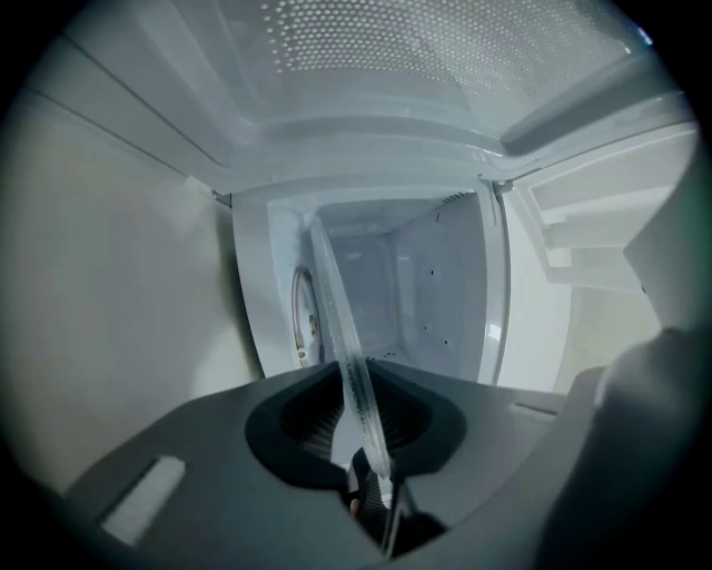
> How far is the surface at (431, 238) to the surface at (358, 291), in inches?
8
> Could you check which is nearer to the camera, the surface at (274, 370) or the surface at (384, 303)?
surface at (274, 370)
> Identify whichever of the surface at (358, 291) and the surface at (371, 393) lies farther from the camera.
surface at (358, 291)
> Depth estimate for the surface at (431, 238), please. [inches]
8
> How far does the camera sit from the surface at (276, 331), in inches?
5
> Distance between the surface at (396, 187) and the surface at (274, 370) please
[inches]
7
